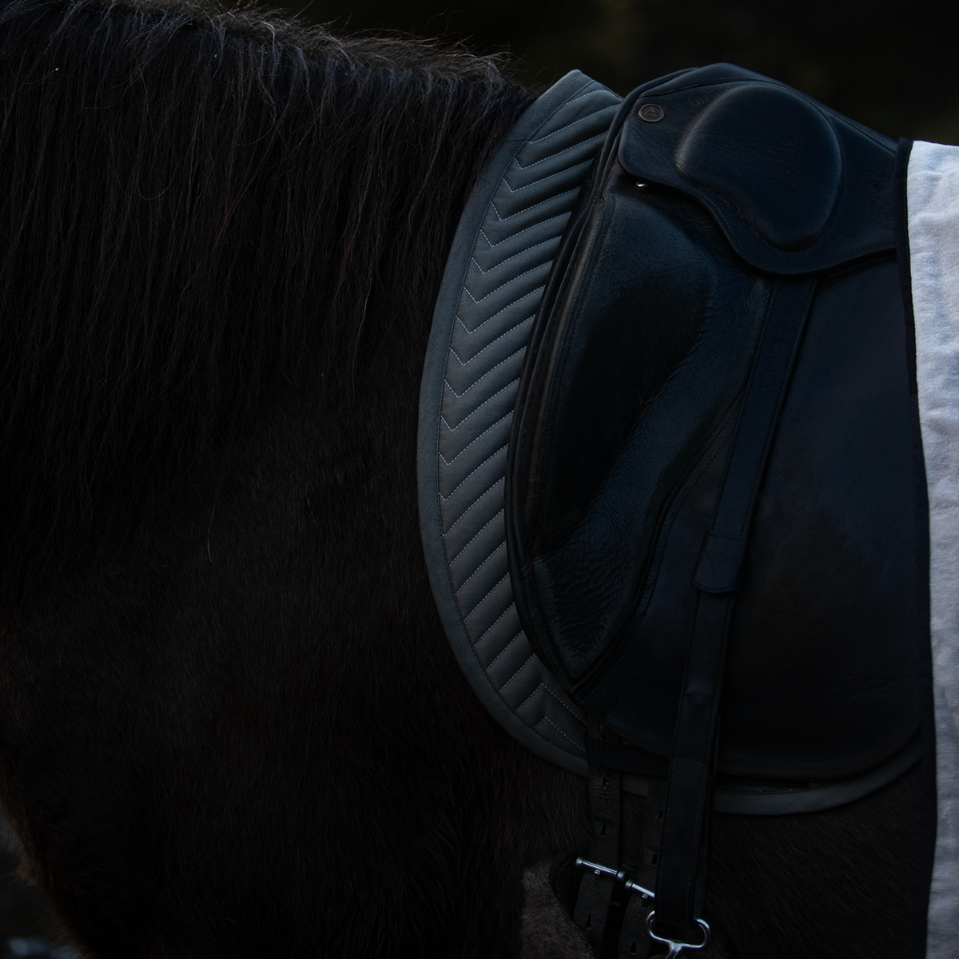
the quilted pad trim depth: 36.3 inches
the black leather saddle @ (721, 447) → the quilted pad trim @ (485, 406) length: 7.0 inches
measured distance the surface at (169, 664) to the surface at (372, 134): 17.8 inches
the black leather saddle distance from lens: 34.7 inches
